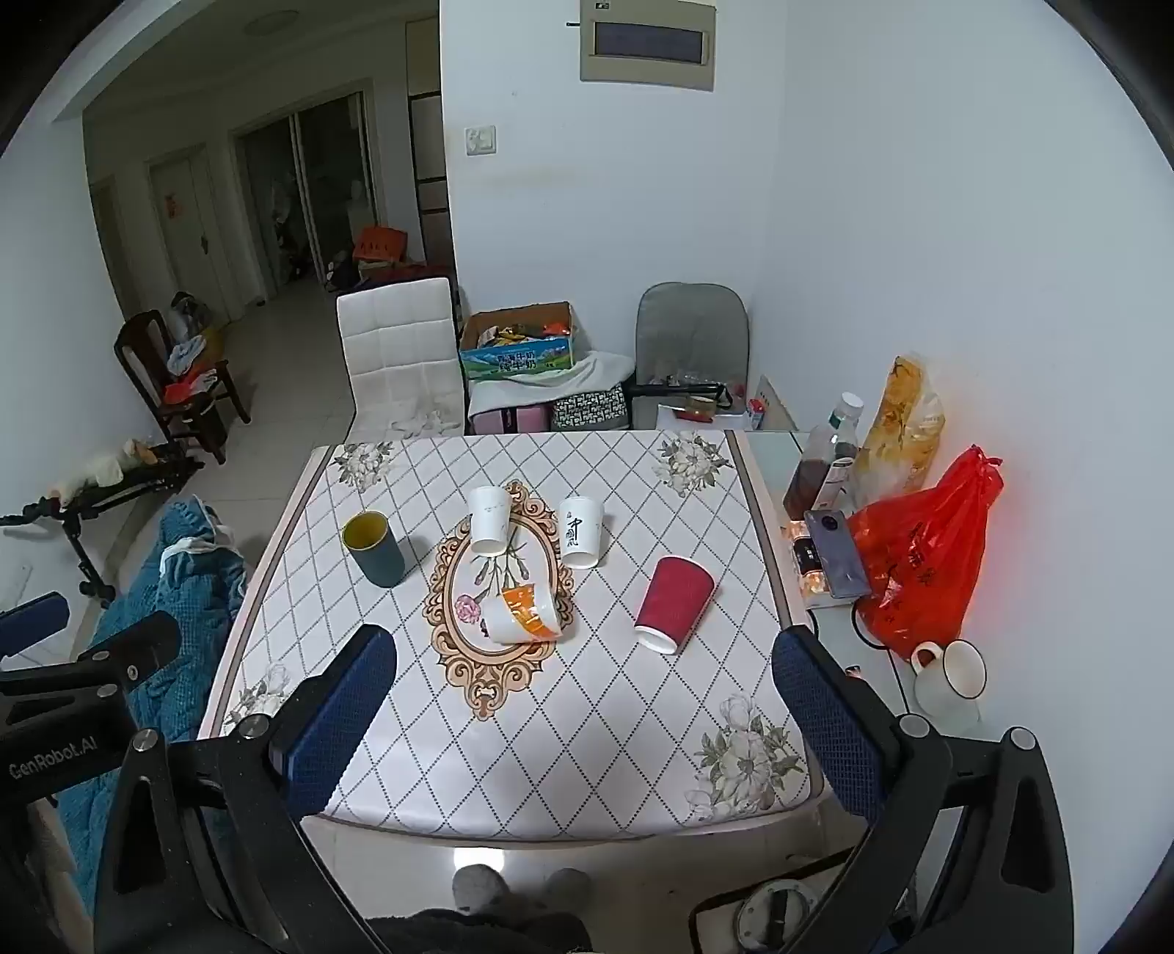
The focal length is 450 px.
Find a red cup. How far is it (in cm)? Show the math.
Location: (673, 602)
Edge pixels: (654, 651), (693, 561)
Size in the image = sqrt((693 - 654)^2 + (651 - 561)^2) = 98 px
Real size ≈ 13.3 cm
Distance from the camera = focal length * real size / size in the image = 450 * 13.3 / 98 = 61.1 cm
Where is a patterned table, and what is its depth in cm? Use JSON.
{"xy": [624, 764], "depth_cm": 48.4}
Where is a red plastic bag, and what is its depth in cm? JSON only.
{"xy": [921, 558], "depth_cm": 51.2}
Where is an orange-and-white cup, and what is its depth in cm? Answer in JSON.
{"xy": [523, 613], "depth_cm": 55.5}
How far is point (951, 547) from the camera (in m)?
0.470
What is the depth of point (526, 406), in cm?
140.8
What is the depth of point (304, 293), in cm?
370.6
